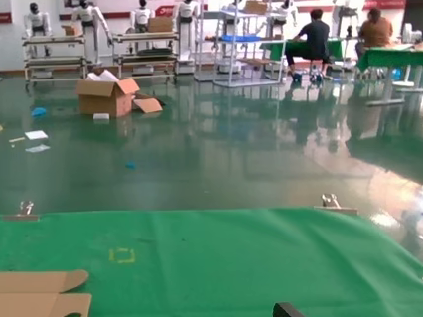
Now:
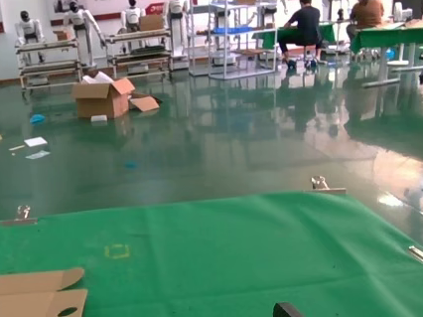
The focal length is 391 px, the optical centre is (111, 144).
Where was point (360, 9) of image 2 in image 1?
[369, 27]
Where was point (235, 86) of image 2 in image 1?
[239, 95]
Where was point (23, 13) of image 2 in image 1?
[32, 5]
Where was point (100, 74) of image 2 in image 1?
[106, 72]
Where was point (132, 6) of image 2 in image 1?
[142, 6]
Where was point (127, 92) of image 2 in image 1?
[131, 93]
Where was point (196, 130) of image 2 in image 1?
[196, 136]
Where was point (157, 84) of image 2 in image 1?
[161, 87]
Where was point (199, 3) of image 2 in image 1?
[209, 9]
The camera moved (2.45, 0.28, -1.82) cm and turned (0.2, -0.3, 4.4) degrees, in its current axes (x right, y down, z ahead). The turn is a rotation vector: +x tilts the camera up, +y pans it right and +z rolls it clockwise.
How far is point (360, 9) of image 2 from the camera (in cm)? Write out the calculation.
Match in image 1: (369, 27)
Lens distortion: too large to triangulate
Depth ≈ 537.1 cm
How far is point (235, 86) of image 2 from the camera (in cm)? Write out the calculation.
Match in image 1: (239, 95)
Lens distortion: small
Without the rotation = (239, 95) rotated by (-0.2, 0.3, -4.4) degrees = (237, 87)
Disparity in x = 237 - 235 = 2 px, too small to triangulate
Depth ≈ 598.3 cm
